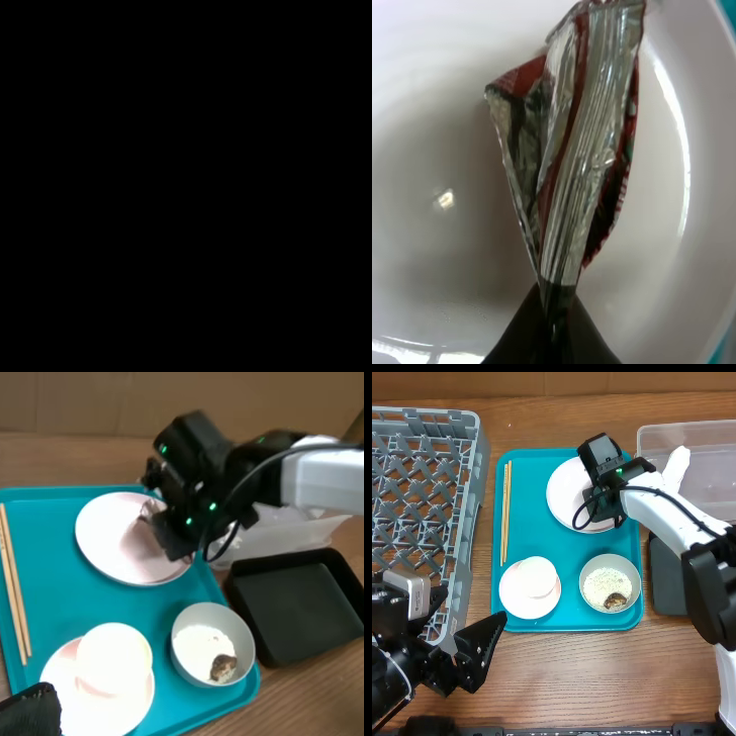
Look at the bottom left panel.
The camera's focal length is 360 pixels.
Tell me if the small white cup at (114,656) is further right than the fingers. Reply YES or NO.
NO
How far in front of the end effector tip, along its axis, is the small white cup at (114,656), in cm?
23.3
